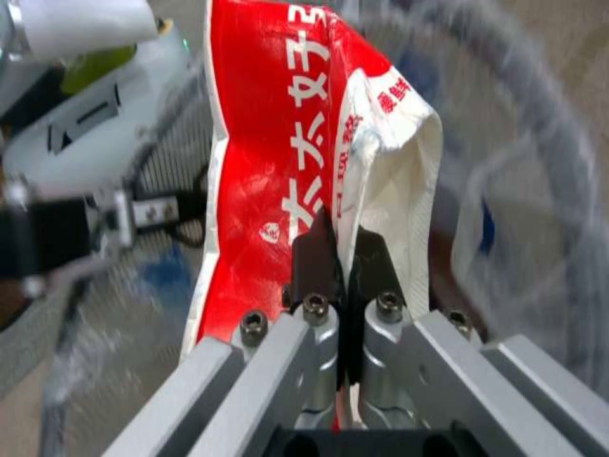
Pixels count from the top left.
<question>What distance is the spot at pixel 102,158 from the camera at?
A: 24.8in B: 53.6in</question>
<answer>A: 24.8in</answer>
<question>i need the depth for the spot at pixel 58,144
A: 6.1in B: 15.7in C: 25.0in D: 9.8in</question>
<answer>C: 25.0in</answer>
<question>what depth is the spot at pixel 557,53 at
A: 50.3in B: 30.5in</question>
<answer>B: 30.5in</answer>
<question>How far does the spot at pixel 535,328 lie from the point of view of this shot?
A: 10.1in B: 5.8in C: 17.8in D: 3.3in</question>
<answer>C: 17.8in</answer>
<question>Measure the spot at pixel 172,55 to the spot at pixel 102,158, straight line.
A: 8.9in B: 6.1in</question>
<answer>A: 8.9in</answer>
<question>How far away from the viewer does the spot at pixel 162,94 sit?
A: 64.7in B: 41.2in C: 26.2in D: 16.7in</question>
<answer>C: 26.2in</answer>
